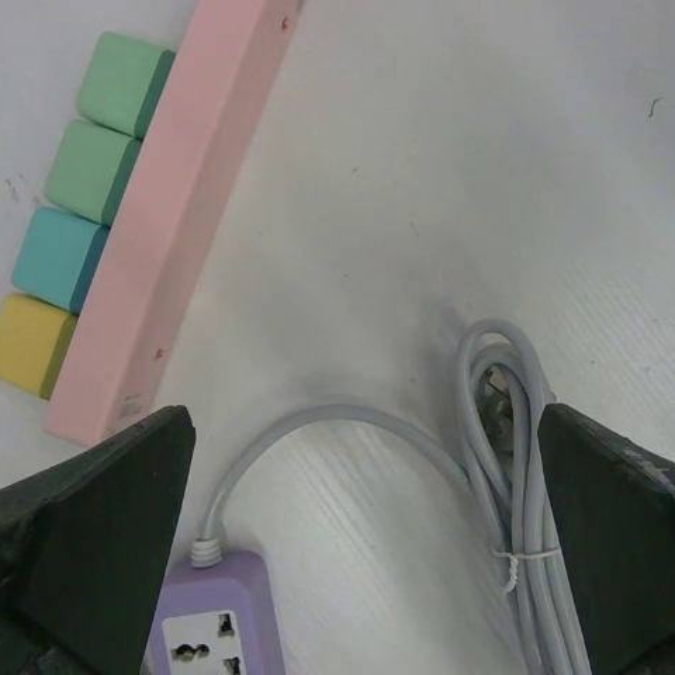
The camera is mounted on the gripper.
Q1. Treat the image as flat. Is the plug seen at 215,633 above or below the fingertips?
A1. below

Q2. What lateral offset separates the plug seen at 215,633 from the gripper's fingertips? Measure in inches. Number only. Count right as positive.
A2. -2.6

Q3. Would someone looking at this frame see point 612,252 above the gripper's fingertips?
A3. yes

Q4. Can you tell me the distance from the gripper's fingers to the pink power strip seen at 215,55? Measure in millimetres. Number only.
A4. 176

